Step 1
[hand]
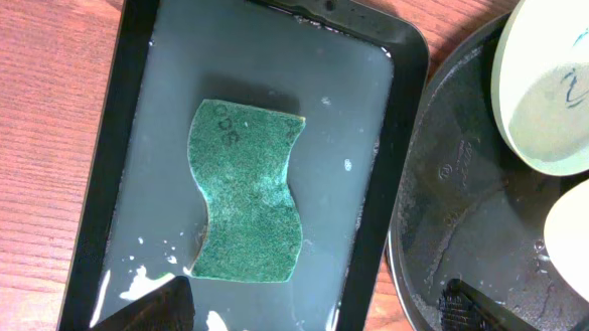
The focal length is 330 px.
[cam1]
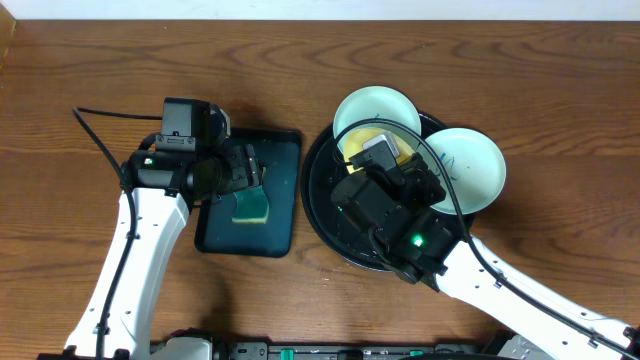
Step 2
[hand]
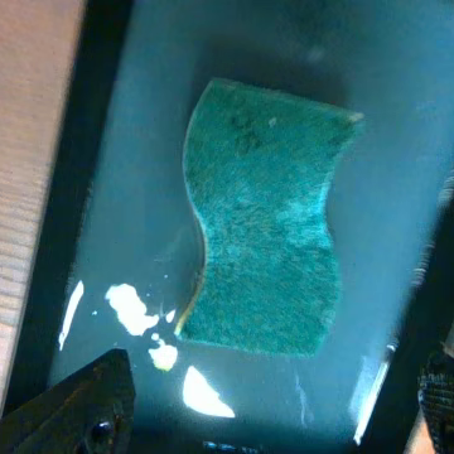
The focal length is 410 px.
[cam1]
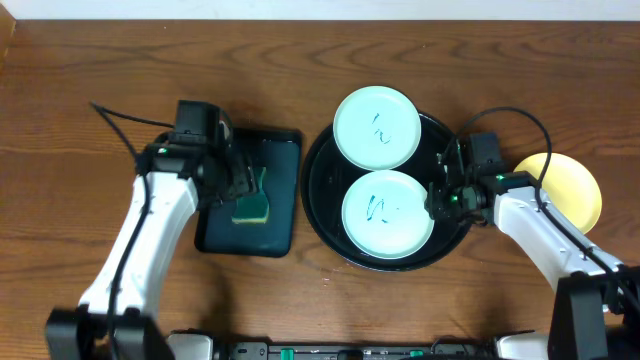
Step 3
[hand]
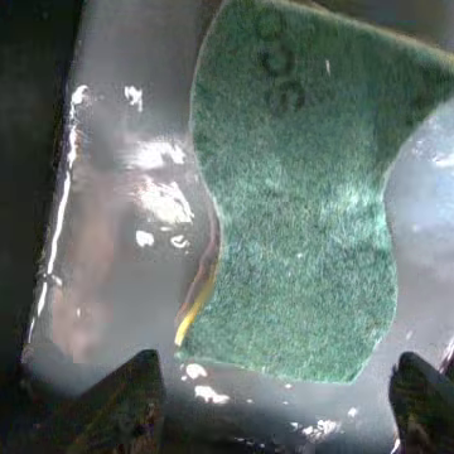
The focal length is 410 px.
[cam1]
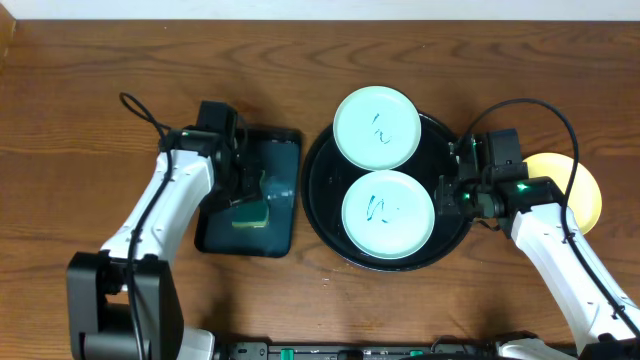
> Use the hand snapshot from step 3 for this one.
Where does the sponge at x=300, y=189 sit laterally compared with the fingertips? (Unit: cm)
That's 0.8 centimetres right.
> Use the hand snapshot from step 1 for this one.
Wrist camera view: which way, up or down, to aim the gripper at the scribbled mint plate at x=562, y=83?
Up, in the camera frame.
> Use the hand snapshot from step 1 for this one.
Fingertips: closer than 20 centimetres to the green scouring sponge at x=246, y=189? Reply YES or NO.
YES.
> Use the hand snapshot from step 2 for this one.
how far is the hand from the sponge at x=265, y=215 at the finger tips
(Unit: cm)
About 9.5 centimetres.
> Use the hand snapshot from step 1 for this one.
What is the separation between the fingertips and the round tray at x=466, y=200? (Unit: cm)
Around 23.7 centimetres, I'd say.
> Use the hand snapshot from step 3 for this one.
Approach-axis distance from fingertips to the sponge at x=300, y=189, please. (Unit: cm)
4.6 centimetres.
